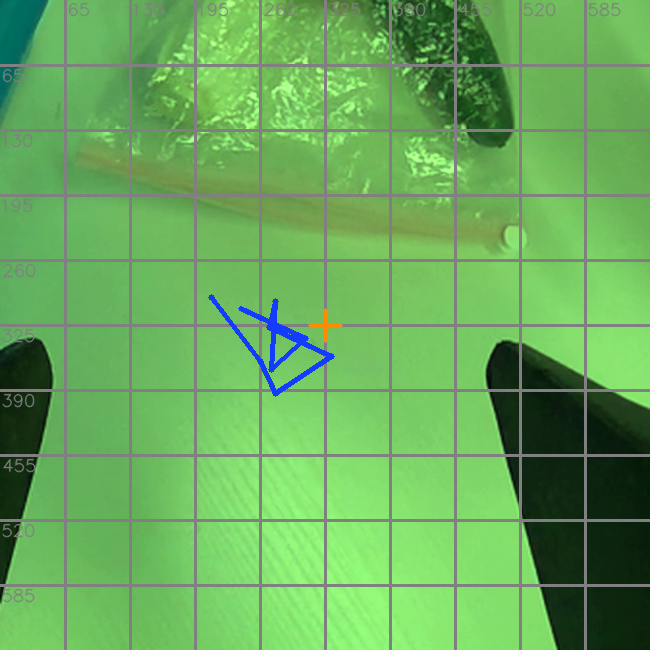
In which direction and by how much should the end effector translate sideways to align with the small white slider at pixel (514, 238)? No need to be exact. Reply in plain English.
14cm right.

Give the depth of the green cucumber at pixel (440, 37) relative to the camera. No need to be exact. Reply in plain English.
43cm or so.

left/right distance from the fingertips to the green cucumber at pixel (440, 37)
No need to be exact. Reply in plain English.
Probably 9cm right.

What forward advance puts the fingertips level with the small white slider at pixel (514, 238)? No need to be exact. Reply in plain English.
About 22cm along the axis.

